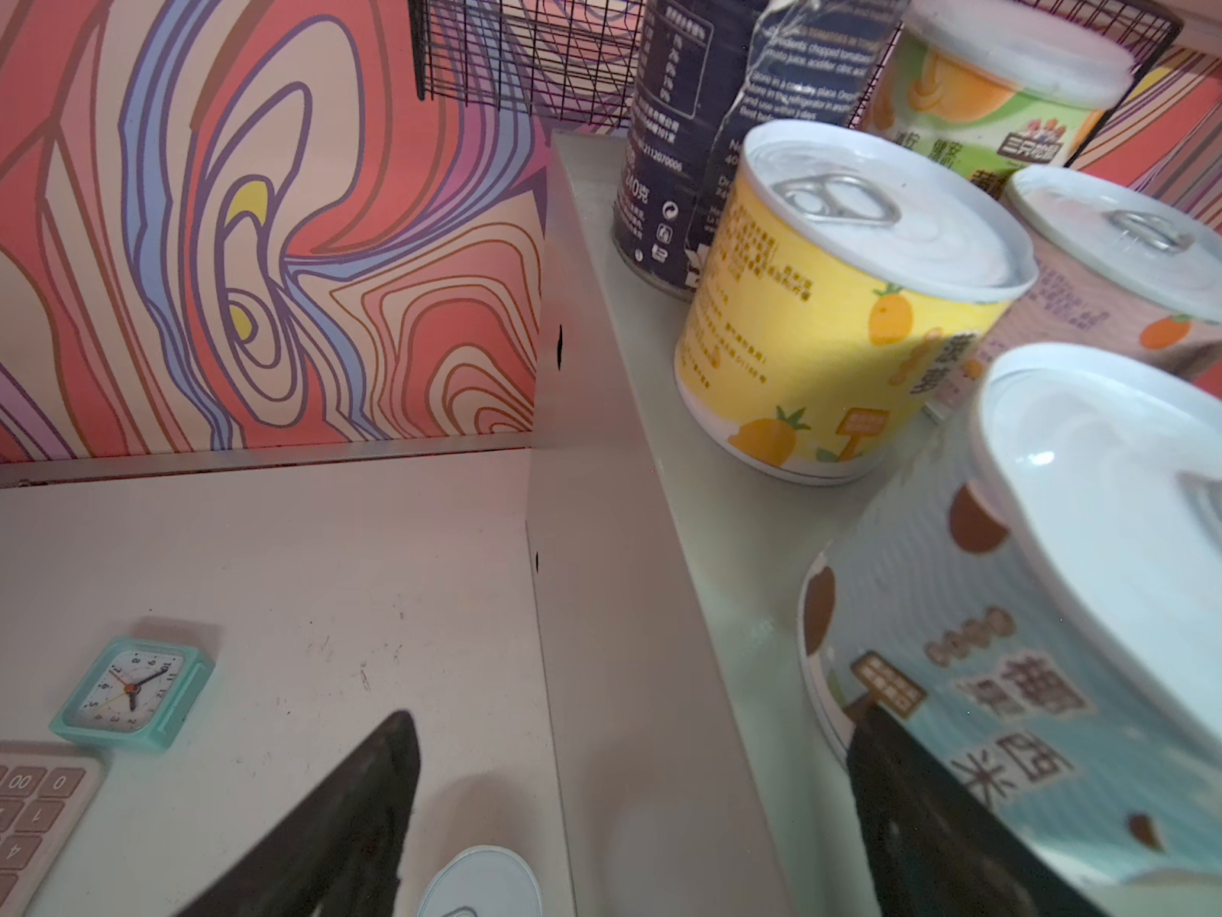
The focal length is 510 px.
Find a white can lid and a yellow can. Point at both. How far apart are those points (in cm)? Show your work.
White can lid: pixel (886, 208), depth ~ 12.5 cm
Yellow can: pixel (866, 269), depth ~ 10.4 cm
Difference in the image plane ~ 2.5 cm
Depth difference = 12.5 - 10.4 = 2.1 cm
Straight-line distance = sqrt(difference in the image plane**2 + depth difference**2) = sqrt(2.5**2 + 2.1**2) = 3.3 cm
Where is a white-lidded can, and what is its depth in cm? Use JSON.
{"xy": [1090, 594], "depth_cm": 6.3}
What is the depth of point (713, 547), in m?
0.130
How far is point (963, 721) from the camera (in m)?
0.080
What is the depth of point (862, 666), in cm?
9.6
